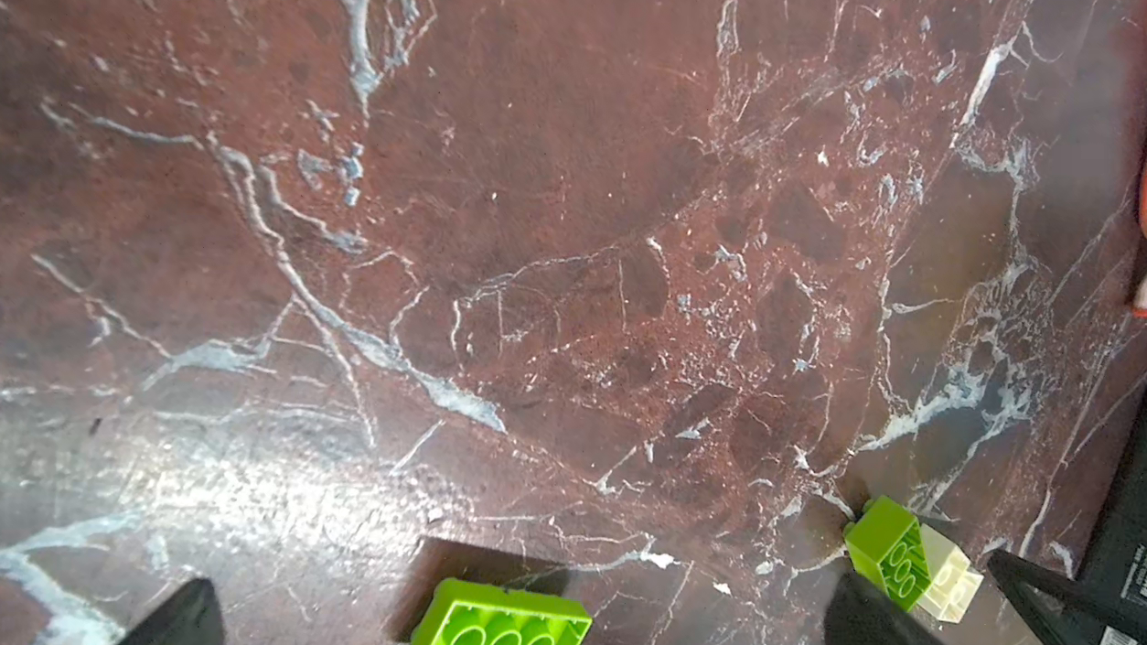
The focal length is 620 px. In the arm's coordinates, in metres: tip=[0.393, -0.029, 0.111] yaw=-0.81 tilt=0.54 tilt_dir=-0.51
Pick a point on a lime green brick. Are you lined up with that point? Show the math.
Lime green brick: pixel (498, 641)
Going straight down, the gripper lands at: (359, 353)
Offset right in the image ≈ 0.037 m
Offset up in the image ≈ -0.112 m
Image right, in the arm's axes = (cos(yaw), sin(yaw)) = (cos(-0.81), sin(-0.81)) = (0.689, -0.724)
Image up, in the arm's axes = (-sin(yaw), cos(yaw)) = (0.724, 0.689)
Move = offset right · image right + offset up · image up = 0.037 · (0.689, -0.724) + (-0.112) · (0.724, 0.689) = (-0.056, -0.104) m
New position = tip + move = (0.393, -0.029) + (-0.056, -0.104) = (0.337, -0.133) m
Length of the move = √((-0.056)² + (-0.104)²) = 0.118 m
Lined up (within 0.02 m)? 0.118 ≥ 0.02, so no
